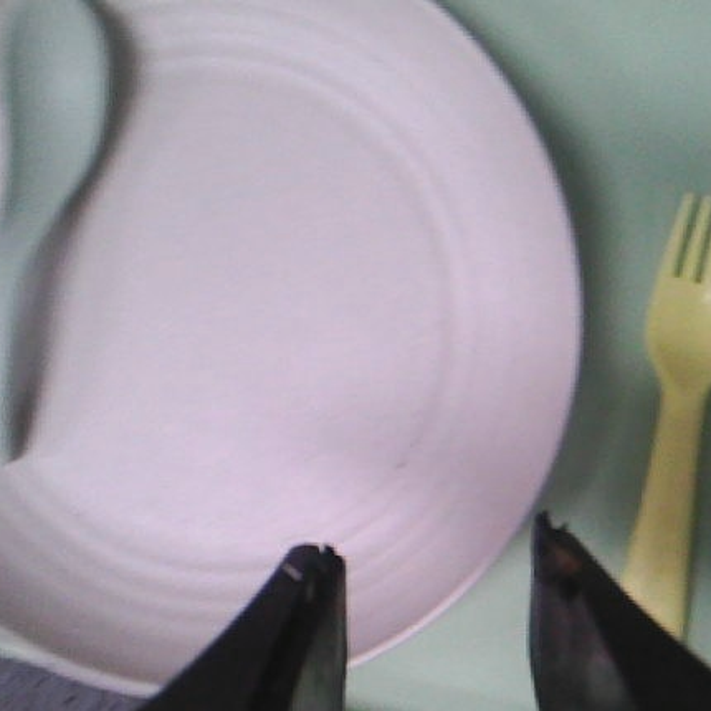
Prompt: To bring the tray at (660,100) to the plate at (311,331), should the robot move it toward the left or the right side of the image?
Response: Left

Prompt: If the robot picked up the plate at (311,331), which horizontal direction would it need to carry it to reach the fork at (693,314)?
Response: Right

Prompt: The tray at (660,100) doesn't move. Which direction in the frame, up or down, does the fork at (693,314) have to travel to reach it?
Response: Up

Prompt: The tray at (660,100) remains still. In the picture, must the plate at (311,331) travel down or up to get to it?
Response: Up

